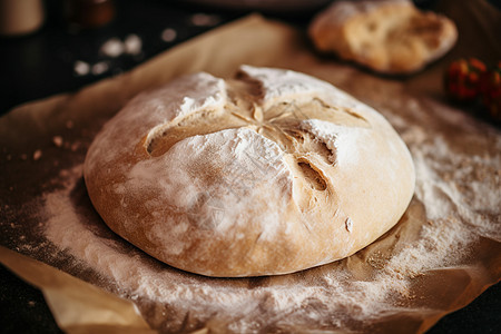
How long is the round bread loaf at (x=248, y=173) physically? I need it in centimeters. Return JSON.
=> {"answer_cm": 22.5}
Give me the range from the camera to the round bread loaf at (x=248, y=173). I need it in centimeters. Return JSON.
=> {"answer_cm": 49.2}
